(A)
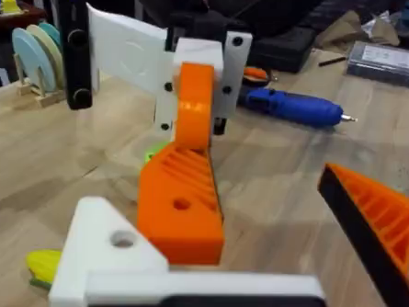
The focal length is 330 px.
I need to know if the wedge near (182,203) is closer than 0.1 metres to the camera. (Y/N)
N
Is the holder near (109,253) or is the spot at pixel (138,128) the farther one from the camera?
the spot at pixel (138,128)
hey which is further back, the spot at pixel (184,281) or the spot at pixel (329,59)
the spot at pixel (329,59)
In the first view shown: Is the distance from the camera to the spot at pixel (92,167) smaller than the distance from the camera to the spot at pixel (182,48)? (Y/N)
N
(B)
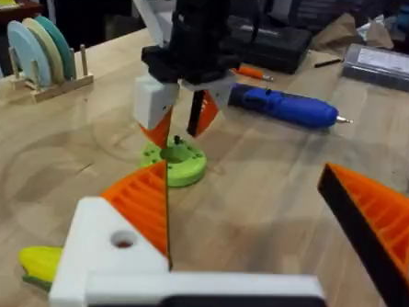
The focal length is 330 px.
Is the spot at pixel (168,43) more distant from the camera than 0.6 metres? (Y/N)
N
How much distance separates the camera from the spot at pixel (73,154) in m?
0.453 metres
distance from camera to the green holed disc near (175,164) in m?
0.434 metres
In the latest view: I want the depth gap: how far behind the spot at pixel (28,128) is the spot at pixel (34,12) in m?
0.937 metres
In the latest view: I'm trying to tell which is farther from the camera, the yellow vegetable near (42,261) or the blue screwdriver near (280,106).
the blue screwdriver
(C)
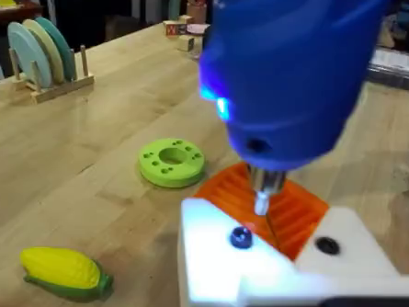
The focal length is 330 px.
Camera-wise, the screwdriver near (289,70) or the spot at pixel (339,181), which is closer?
the screwdriver near (289,70)
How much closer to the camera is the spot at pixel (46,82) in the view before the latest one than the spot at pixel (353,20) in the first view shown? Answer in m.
0.565 metres
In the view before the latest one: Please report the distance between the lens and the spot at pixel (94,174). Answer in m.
0.425 metres
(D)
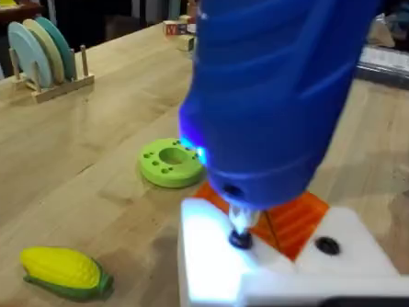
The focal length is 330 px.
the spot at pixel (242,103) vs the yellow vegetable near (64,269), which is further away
the yellow vegetable near (64,269)
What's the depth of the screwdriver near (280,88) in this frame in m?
0.105 metres
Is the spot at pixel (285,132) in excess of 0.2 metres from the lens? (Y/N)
N
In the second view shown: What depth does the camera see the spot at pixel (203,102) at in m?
0.422 metres
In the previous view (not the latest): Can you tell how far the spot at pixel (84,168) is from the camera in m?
0.435 metres
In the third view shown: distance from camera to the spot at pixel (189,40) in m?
0.836 metres
